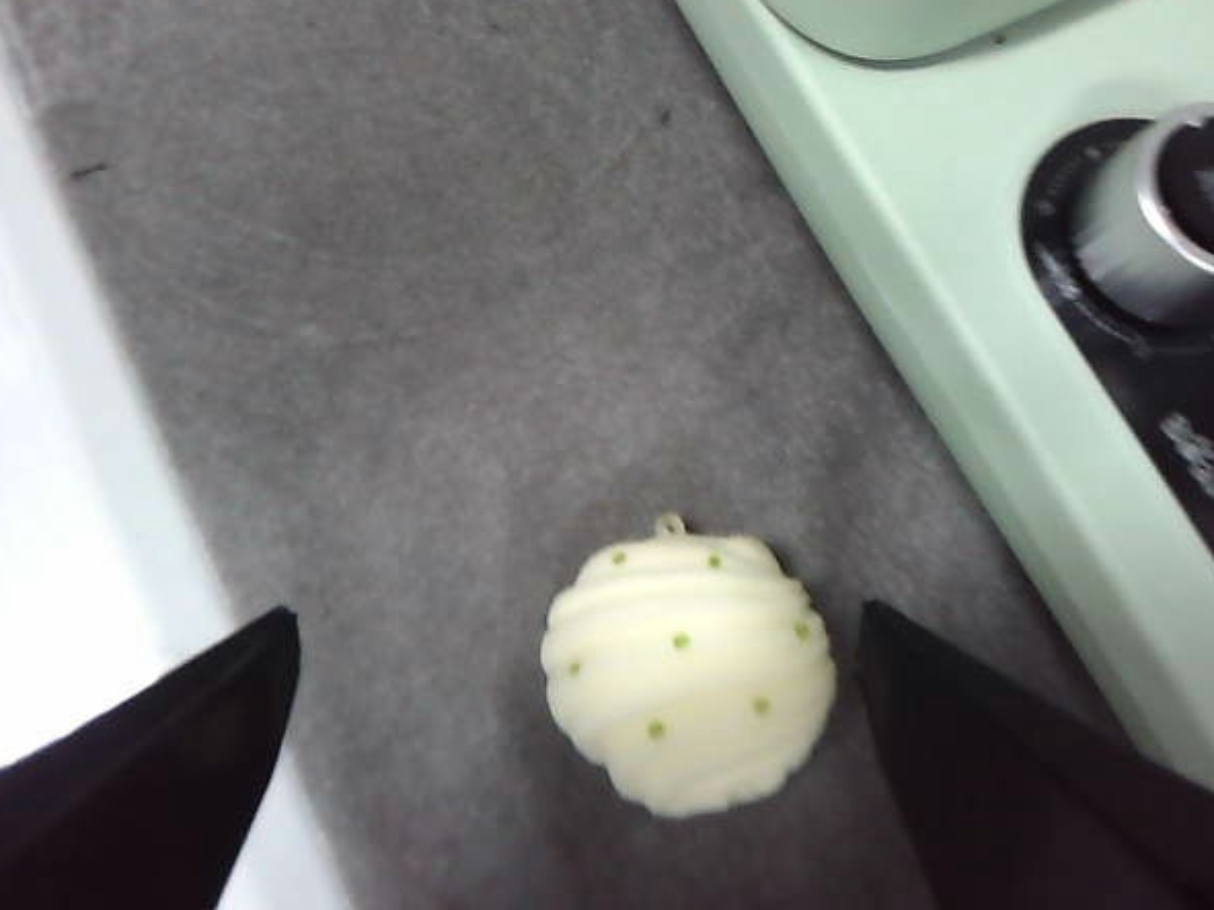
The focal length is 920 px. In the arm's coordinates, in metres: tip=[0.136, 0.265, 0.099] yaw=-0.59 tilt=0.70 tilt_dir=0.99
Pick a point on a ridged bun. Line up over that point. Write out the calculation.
Ridged bun: pixel (691, 668)
Spot straight below the gripper: (583, 663)
Offset right in the image: about 0.019 m
Offset up in the image: about -0.002 m
Image right, in the arm's axes = (cos(yaw), sin(yaw)) = (cos(-0.59), sin(-0.59)) = (0.831, -0.556)
Image up, in the arm's axes = (-sin(yaw), cos(yaw)) = (0.556, 0.831)
Move = offset right * image right + offset up * image up = 0.019 * (0.831, -0.556) + (-0.002) * (0.556, 0.831) = (0.015, -0.012) m
Target = tip + move = (0.136, 0.265) + (0.015, -0.012) = (0.151, 0.253) m
Length of the move = sqrt(0.015^2 + (-0.012)^2) = 0.019 m
Lined up to begin with (within 0.02 m)? 0.019 < 0.02, so yes
